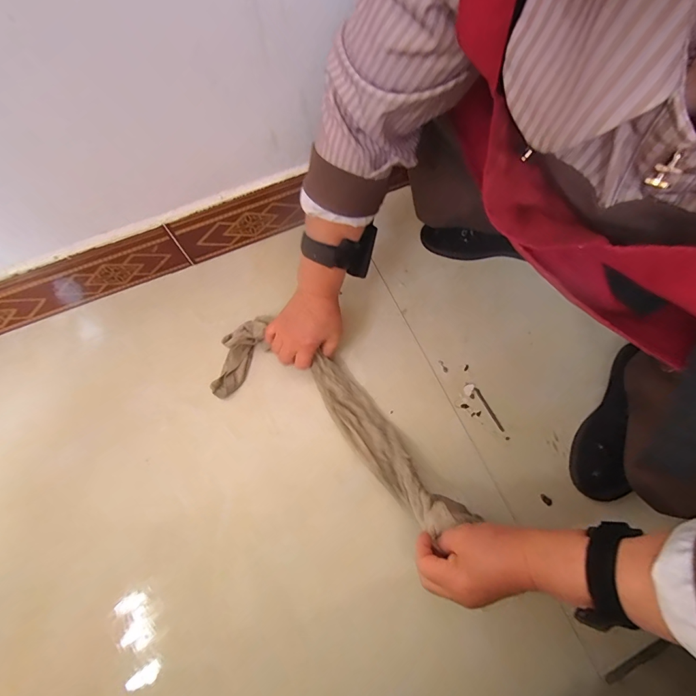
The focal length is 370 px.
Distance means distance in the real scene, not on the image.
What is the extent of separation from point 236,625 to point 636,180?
0.579m

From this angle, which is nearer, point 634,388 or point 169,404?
point 634,388

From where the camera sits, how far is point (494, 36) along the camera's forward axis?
193 mm

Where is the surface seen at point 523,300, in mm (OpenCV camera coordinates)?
(271, -73, 577)

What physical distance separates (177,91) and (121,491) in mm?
488

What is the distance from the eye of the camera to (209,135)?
0.454 m

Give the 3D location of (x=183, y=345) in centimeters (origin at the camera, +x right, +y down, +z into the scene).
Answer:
(-25.6, -0.5, 58.4)

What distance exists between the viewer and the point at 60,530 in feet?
1.619

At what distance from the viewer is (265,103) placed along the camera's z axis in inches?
18.27

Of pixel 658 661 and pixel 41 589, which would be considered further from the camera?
pixel 41 589

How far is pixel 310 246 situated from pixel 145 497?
1.295 ft

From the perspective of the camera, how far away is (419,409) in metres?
0.537

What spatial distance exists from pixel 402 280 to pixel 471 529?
38.3 centimetres

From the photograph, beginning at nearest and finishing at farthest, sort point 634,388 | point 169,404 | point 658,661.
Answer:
point 658,661
point 634,388
point 169,404

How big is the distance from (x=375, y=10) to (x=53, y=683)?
2.377 feet

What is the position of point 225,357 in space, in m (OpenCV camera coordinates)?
(-0.184, 0.014, 0.564)

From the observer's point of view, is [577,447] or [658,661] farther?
[577,447]

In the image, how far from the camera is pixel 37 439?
1.752 feet

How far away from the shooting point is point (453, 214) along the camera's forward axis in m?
0.547

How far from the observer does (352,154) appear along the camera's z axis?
36.2 centimetres

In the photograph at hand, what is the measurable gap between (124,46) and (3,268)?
371mm

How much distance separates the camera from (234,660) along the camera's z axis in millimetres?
441

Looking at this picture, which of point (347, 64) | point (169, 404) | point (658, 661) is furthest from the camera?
point (169, 404)
